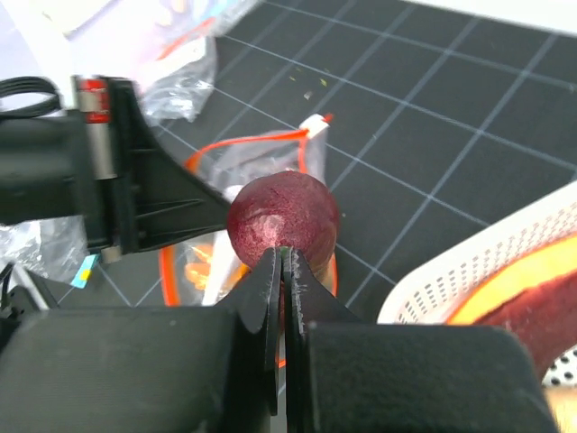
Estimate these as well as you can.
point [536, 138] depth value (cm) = 39.9
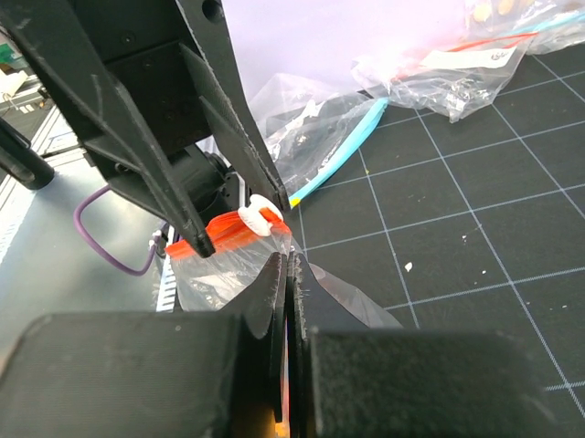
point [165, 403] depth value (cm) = 2.9
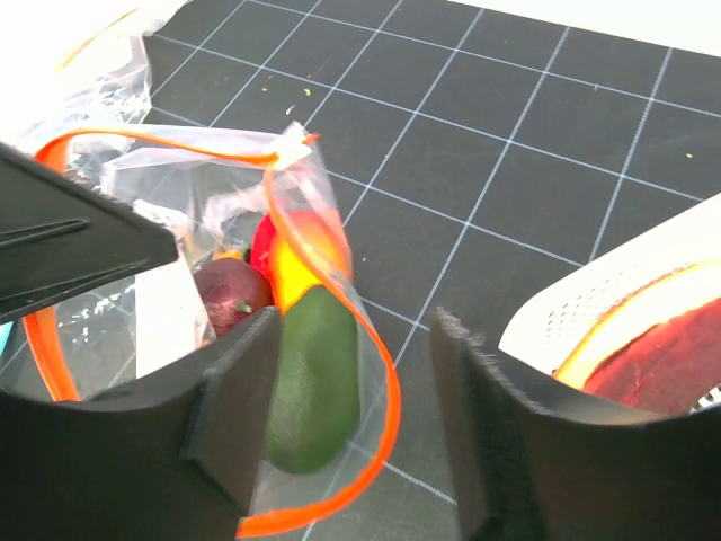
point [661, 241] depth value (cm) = 28.3
